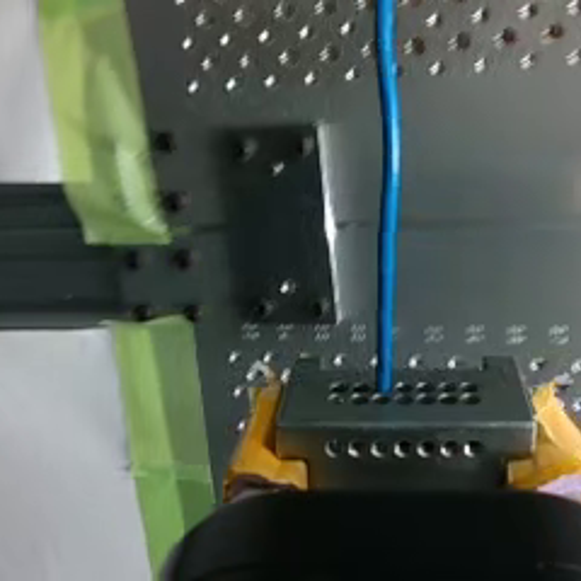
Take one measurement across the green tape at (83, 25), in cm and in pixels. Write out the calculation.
Real span ≈ 4.7 cm
Edge pixels: (56, 131), (142, 114)
Span in the image = √((142 − 56)² + (131 − 114)²) = 88 px
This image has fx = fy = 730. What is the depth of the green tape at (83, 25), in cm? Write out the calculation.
Depth = focal length × real span ÷ span in the image = 730 × 4.7 ÷ 88 = 39.0 cm
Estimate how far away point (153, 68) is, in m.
0.357
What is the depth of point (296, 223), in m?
0.357
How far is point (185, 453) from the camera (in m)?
0.417
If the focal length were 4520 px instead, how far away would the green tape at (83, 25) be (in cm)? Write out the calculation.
Depth = focal length × real span ÷ span in the image = 4520 × 4.7 ÷ 88 = 241.4 cm
